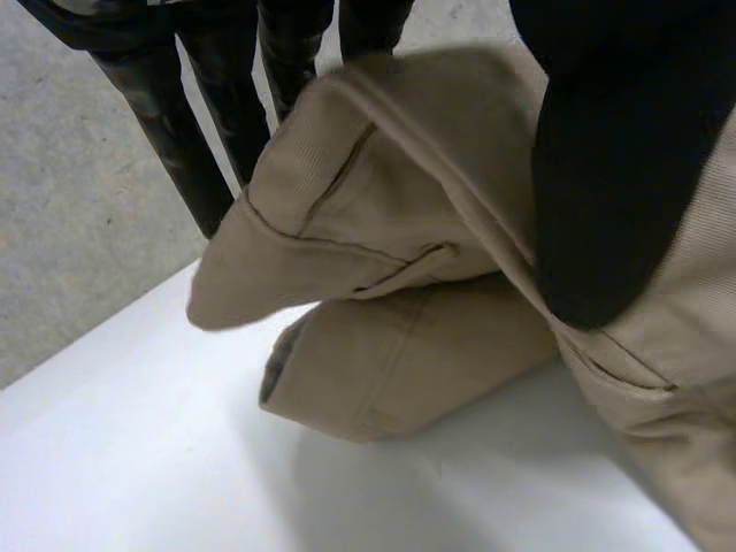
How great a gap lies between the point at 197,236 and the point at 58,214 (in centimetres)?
16.0

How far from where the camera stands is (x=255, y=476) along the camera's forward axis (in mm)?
225

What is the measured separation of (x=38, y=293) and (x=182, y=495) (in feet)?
1.424

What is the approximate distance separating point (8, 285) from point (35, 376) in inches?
4.34

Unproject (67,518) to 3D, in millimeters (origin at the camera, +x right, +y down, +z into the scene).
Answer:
(-177, 140, 263)

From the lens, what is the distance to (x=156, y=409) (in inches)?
12.60

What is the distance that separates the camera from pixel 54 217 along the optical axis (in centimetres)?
52.8

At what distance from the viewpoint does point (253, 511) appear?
20.9 cm

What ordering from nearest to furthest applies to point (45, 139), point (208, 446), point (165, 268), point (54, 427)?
point (208, 446), point (54, 427), point (45, 139), point (165, 268)

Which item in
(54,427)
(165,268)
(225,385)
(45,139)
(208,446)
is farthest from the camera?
(165,268)

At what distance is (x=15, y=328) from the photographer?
0.532 metres

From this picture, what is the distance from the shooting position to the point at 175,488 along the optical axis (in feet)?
0.793

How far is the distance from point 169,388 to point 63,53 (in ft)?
1.370

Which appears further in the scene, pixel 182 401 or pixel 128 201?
pixel 128 201

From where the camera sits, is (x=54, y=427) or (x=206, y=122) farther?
(x=206, y=122)

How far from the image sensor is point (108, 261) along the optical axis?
1.861ft

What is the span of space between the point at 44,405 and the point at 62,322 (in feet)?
0.529

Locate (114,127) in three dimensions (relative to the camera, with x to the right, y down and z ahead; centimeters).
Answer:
(-30.6, -18.4, 53.9)

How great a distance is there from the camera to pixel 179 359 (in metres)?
0.370

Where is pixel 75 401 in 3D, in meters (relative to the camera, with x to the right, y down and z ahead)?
(-0.263, 0.109, 0.400)

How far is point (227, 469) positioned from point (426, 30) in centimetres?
72.2

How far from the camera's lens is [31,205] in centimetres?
51.5

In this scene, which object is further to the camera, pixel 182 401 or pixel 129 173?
pixel 129 173
